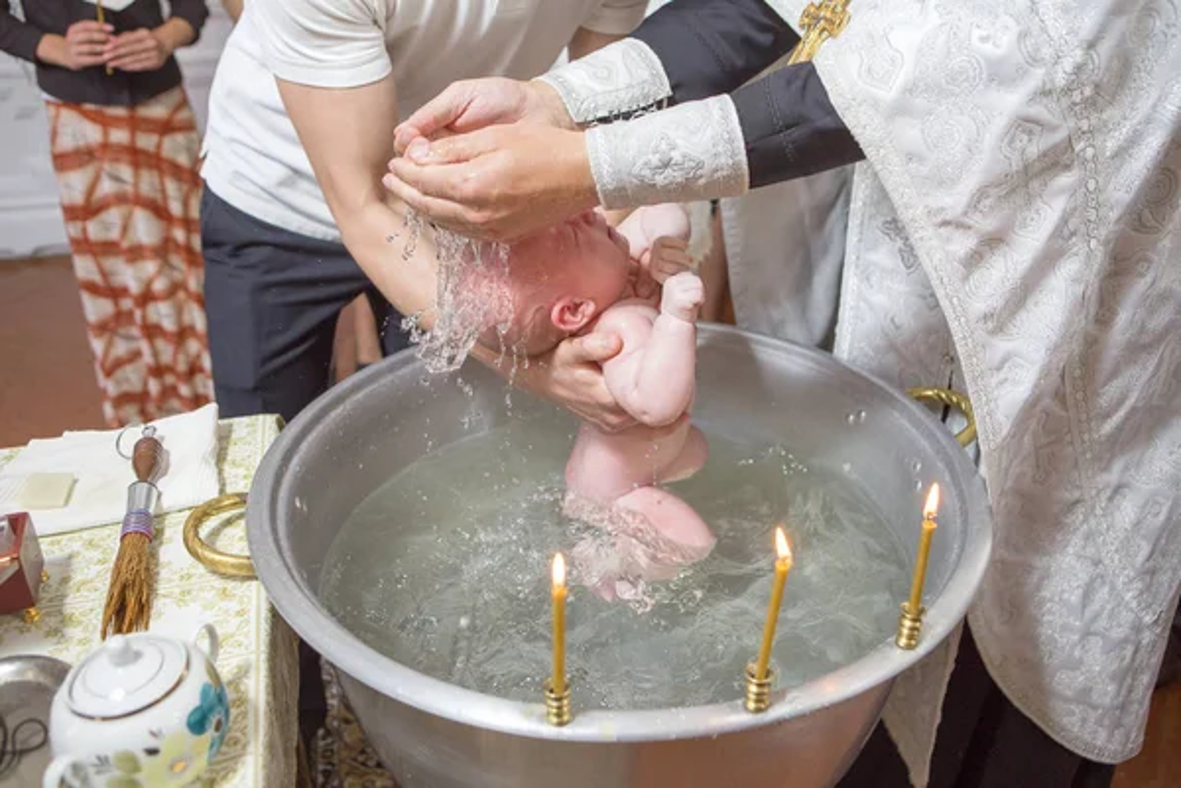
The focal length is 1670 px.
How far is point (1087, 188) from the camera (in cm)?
136.4
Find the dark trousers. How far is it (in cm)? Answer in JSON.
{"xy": [280, 337], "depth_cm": 192.3}
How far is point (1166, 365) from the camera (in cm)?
148.6
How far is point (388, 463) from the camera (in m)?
1.658
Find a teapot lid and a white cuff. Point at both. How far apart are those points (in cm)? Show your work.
Teapot lid: pixel (126, 676), depth ≈ 119.0 cm
White cuff: pixel (670, 156), depth ≈ 137.7 cm
Offset in the image plane ≈ 56.1 cm
Depth offset = 137.7 − 119.0 = 18.7 cm
Straight-line distance = √(offset in the image plane² + depth offset²) = √(56.1² + 18.7²) = 59.1 cm
